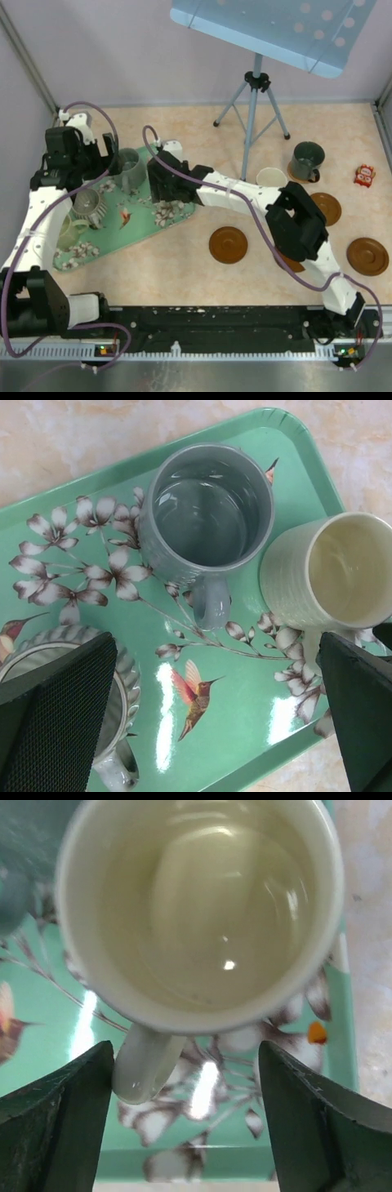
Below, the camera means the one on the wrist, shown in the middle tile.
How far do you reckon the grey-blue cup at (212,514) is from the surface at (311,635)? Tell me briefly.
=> I get 150 millimetres.
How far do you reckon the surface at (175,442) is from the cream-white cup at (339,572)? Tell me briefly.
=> I get 197 millimetres.
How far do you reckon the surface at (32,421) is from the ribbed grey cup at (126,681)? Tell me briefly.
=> I get 241 millimetres.
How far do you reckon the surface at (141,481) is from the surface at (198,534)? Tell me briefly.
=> I get 70 millimetres.
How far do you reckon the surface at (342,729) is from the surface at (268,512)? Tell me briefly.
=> I get 173 millimetres.
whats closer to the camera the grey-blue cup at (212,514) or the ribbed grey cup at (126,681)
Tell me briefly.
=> It's the ribbed grey cup.
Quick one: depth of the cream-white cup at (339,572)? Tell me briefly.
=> I'd say 338 millimetres.
